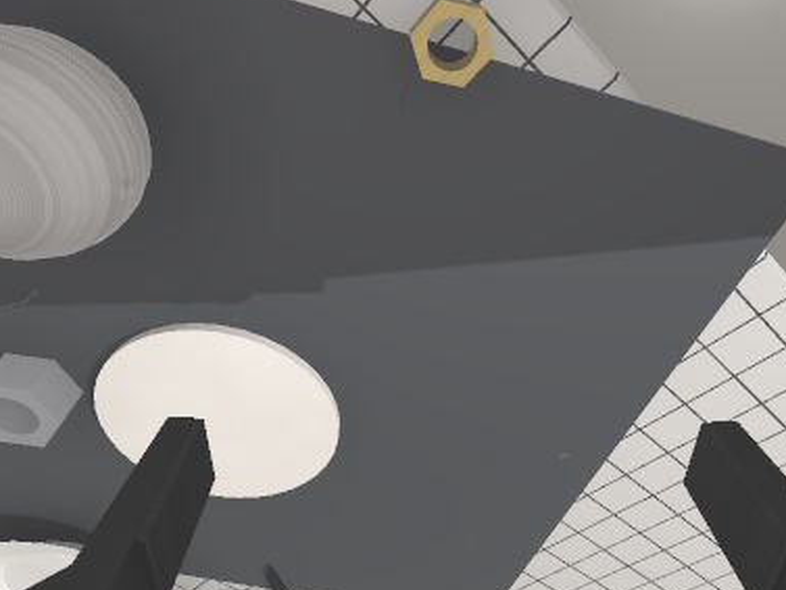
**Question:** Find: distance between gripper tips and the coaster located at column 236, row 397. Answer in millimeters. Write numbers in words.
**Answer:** One hundred thirty-two millimetres.

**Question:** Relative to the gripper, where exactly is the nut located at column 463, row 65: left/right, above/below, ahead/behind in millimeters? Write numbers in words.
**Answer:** Six millimetres right / sixty-six millimetres up / sixty-nine millimetres forward.

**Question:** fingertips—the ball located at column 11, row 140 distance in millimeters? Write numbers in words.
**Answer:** One hundred ten millimetres.

